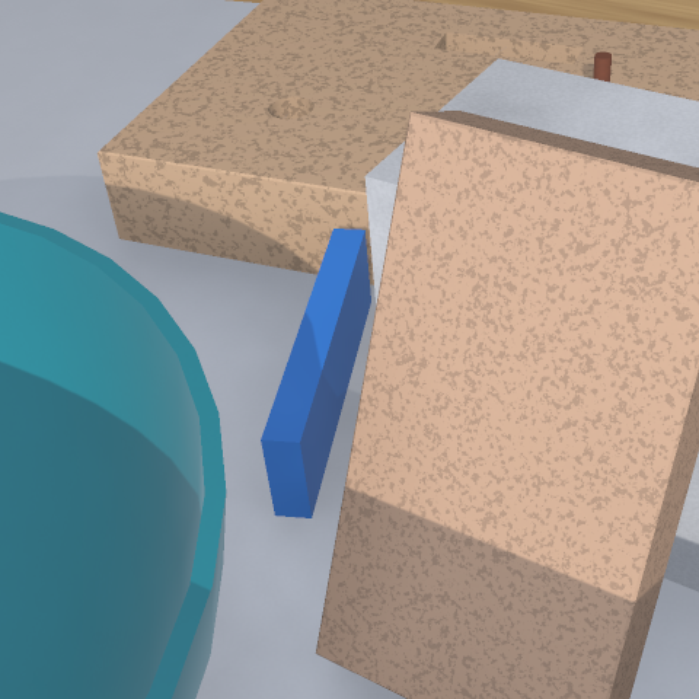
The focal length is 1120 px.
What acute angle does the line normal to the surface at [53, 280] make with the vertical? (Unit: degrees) 80
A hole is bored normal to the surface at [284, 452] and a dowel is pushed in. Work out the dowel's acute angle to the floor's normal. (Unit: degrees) 90
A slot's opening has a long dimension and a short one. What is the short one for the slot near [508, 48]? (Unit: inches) 0.5
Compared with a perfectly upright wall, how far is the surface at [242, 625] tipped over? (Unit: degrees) 90
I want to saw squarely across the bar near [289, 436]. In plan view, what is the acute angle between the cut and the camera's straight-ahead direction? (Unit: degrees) 79
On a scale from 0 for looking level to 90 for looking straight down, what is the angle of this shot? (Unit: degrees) 40
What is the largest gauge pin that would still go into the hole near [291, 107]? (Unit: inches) 0.5
